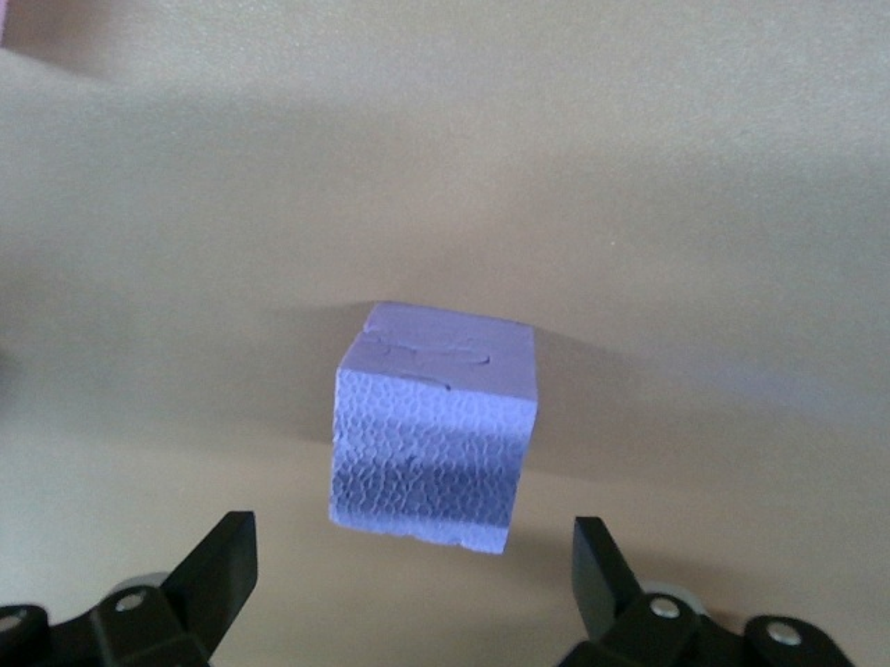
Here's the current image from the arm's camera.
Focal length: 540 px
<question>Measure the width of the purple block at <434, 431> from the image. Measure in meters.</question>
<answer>0.057 m</answer>
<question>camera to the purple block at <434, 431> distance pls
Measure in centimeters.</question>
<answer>About 15.7 cm from the camera.</answer>
